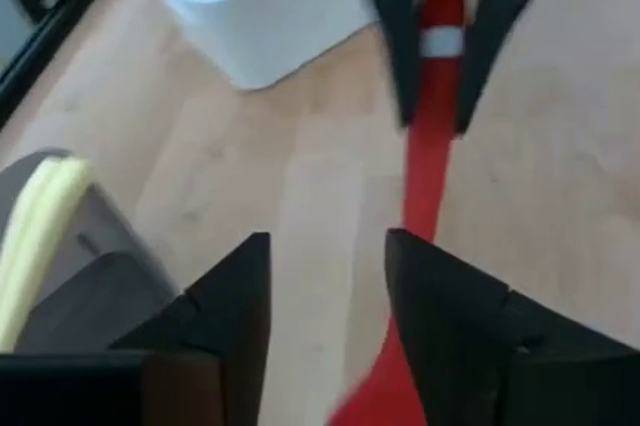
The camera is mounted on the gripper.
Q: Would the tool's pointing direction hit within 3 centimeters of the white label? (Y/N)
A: N
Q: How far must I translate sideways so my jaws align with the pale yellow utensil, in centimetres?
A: Left: 11.7 centimeters
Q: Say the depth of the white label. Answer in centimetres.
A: About 13.9 centimeters
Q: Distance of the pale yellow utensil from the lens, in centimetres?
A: About 20.0 centimeters
